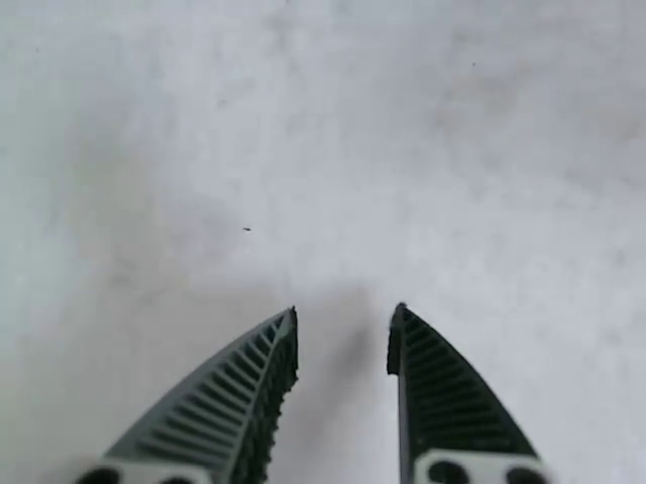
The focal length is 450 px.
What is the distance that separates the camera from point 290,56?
0.505 feet

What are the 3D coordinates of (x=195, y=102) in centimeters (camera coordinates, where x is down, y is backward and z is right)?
(-4.8, -15.8, -4.4)

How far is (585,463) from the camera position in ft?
0.398

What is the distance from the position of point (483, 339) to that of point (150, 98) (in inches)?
5.33

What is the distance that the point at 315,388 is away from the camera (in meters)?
0.136

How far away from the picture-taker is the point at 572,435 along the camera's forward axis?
4.83 inches

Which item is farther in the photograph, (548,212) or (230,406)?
(548,212)

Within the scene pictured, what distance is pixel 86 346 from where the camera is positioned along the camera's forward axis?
15.1 cm

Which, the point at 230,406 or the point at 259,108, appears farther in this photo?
the point at 259,108

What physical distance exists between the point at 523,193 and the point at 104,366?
14.2 cm

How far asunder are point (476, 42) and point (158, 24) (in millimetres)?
110

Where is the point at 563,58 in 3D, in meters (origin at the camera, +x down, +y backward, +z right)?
(-0.056, -0.139, 0.073)

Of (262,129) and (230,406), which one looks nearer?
(230,406)

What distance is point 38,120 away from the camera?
0.167 meters

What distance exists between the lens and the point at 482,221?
135mm

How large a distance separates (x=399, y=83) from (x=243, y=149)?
2.16 inches

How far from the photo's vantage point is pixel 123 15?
167mm

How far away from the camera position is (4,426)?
0.498 ft

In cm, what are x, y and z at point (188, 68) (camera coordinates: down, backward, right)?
(-6.1, -16.0, -4.7)

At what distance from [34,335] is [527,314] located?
0.158 meters

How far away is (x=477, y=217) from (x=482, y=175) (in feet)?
0.042
